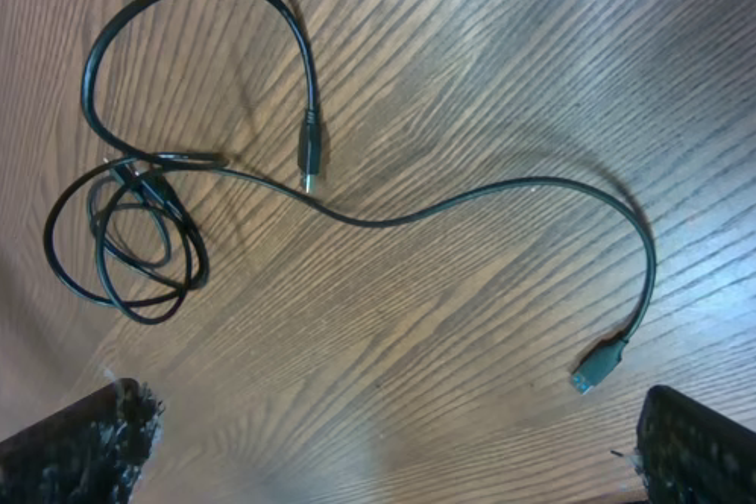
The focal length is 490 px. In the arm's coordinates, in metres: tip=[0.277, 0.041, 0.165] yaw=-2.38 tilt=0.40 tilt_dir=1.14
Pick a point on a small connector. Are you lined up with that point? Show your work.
Small connector: at (604, 359)
Where the gripper would land: (541, 115)
Offset right in the picture ≈ 0.057 m
Offset up in the picture ≈ -0.133 m
Picture right, in the arm's axes = (cos(yaw), sin(yaw)) = (cos(-2.38), sin(-2.38)) = (-0.724, -0.690)
Picture up, in the arm's axes = (-sin(yaw), cos(yaw)) = (0.690, -0.724)
Move = offset right * picture right + offset up * picture up = 0.057 * (-0.724, -0.690) + (-0.133) * (0.690, -0.724) = (-0.133, 0.057) m
Target = tip + move = (0.277, 0.041) + (-0.133, 0.057) = (0.144, 0.098) m
Length of the move = sqrt((-0.133)^2 + 0.057^2) = 0.145 m
Lined up (within 0.02 m)? 0.145 >= 0.02, so no
